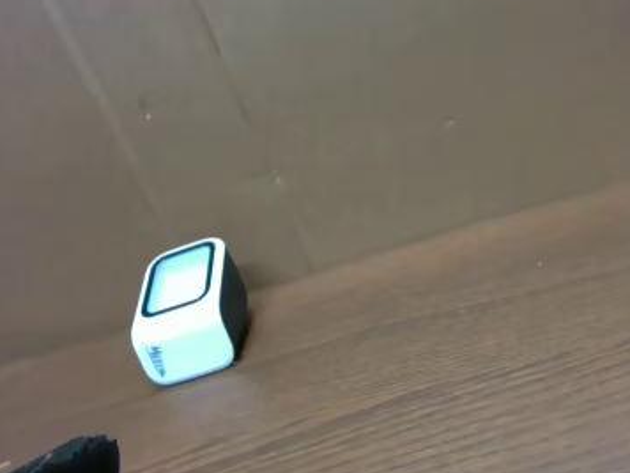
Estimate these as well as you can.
The camera sees the scanner at [190, 314] at a depth of 53.7 centimetres.
The z-distance from the camera to the point at [462, 7] is 53.7 centimetres.
The picture puts the point at [298, 424] at a depth of 42.5 centimetres.
The picture puts the point at [496, 34] at a depth of 54.0 centimetres.
In this image, the depth of the point at [319, 284] is roughly 63.6 centimetres.
